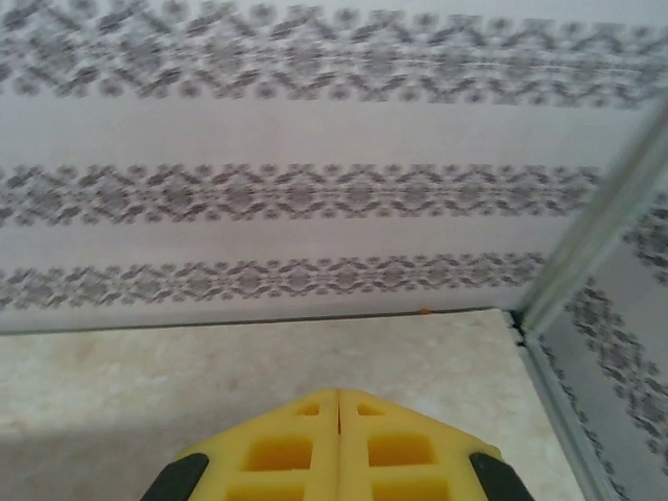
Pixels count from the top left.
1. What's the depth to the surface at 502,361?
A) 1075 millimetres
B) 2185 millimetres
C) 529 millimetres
C)
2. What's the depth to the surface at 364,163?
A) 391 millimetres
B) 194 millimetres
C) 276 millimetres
A)
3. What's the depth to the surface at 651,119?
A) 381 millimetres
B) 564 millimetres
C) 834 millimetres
A)
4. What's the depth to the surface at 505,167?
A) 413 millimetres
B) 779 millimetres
A)
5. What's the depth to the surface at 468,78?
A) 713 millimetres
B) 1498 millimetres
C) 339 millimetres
C)
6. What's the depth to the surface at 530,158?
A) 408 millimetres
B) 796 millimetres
A)
